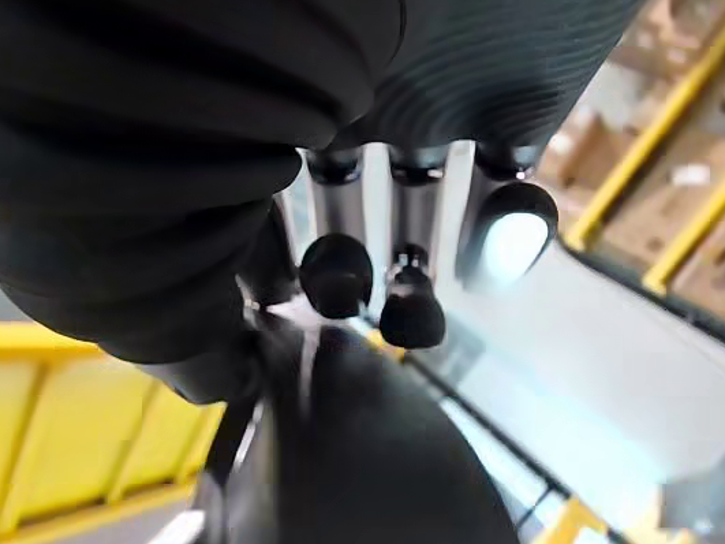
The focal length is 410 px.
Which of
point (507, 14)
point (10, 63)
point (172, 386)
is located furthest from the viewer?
point (172, 386)

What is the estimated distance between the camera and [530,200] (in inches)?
4.32

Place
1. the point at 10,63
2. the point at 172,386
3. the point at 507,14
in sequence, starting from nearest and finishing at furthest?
the point at 10,63
the point at 507,14
the point at 172,386

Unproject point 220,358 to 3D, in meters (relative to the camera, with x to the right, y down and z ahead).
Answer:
(-0.034, 0.021, 0.096)

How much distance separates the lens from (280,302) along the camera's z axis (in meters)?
0.128

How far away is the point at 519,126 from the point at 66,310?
10.3cm

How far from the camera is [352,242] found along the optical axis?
12.4 centimetres

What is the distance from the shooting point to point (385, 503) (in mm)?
72

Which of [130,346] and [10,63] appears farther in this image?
[130,346]

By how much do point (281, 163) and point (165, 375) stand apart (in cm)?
5.9

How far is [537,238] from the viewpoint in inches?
4.55

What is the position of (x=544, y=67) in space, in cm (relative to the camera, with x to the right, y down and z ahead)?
(3.6, -4.0, 8.6)

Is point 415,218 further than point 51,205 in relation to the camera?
Yes

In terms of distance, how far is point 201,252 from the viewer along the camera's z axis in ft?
0.233

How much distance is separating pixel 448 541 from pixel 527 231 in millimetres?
78

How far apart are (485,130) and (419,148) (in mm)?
16

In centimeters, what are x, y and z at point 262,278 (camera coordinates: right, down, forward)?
(-2.9, 0.2, 11.9)

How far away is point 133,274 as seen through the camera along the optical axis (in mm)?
66

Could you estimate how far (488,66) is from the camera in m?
0.083

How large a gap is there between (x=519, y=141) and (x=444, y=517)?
0.286ft

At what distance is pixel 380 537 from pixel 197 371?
5.5cm

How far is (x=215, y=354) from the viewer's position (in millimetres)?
94

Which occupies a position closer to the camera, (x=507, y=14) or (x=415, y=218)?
(x=507, y=14)
